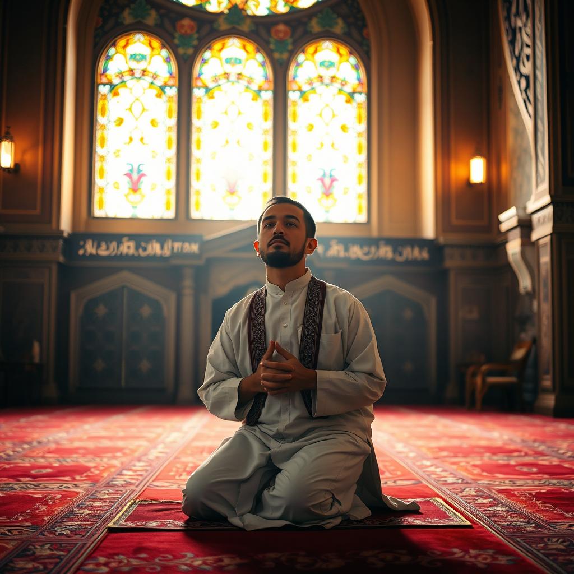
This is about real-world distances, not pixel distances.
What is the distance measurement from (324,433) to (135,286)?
24.6ft

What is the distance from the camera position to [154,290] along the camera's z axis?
31.9ft

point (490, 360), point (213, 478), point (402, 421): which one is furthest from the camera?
point (490, 360)

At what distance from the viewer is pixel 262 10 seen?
10.9 meters

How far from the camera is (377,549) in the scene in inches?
84.4

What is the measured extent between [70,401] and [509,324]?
237 inches

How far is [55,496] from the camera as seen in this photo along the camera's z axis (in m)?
3.05

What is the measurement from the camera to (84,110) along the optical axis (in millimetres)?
10320

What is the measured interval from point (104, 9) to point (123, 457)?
27.4 feet

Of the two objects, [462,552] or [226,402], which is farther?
[226,402]

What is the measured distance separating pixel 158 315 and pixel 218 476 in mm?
7389

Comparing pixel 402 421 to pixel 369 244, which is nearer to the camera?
pixel 402 421

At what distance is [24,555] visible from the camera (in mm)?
2074

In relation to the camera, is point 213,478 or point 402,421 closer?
point 213,478

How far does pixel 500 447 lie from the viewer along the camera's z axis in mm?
4910

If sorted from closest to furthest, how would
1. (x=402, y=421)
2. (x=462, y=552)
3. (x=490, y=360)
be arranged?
(x=462, y=552) < (x=402, y=421) < (x=490, y=360)

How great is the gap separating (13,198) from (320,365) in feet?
26.1

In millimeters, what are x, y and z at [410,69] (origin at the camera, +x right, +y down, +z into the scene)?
(1884, -3311, 10656)

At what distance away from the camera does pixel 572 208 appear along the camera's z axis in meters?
7.50

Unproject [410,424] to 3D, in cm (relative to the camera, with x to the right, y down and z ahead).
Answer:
(119, 132, 673)

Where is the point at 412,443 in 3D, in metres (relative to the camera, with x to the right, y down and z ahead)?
(0.94, 1.16, 5.20)

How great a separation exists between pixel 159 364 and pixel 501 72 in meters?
6.18

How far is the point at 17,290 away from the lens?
932 centimetres
